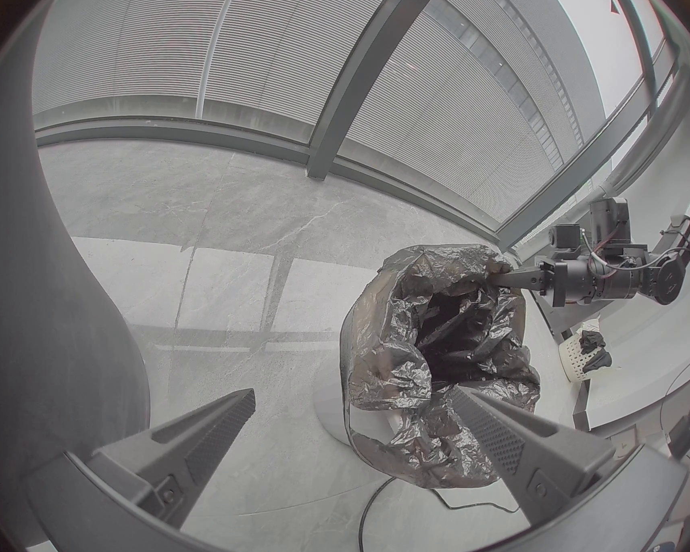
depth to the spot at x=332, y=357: 37.6 cm.
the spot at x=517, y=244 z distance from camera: 143.4 cm.
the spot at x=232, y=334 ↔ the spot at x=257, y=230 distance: 25.1 cm.
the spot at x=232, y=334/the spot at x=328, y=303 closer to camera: The spot at x=232, y=334.
